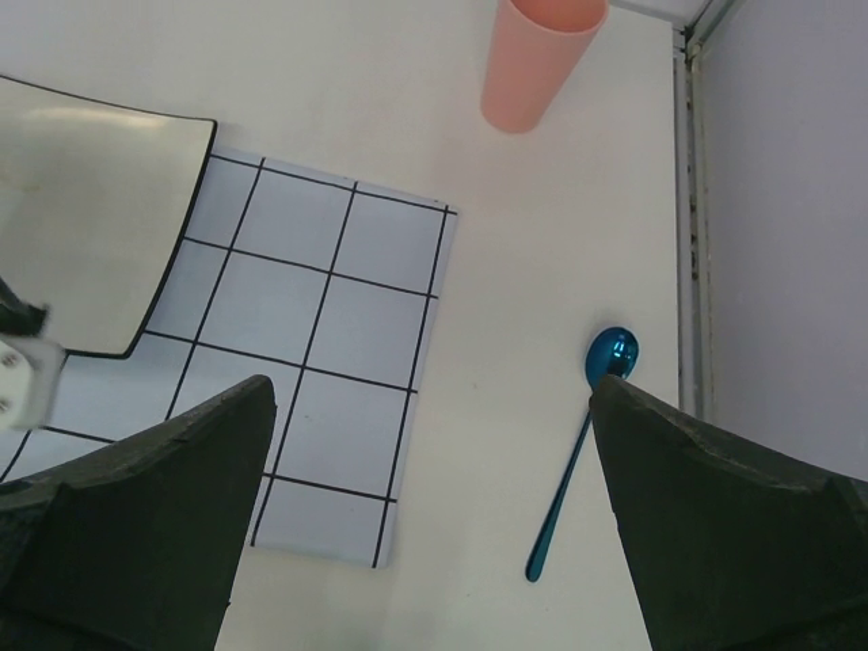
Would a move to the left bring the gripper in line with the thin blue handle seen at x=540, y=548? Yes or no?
No
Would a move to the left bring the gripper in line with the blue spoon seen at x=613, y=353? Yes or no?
No
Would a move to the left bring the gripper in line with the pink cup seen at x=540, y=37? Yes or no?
No
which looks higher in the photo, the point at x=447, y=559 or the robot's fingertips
The robot's fingertips
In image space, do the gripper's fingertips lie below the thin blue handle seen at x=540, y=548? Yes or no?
No
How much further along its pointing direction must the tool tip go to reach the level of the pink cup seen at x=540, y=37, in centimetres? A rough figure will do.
35 cm
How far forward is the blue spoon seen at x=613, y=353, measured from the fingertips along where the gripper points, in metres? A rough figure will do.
0.16 m
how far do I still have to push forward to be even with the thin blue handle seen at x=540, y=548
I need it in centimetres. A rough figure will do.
3 cm
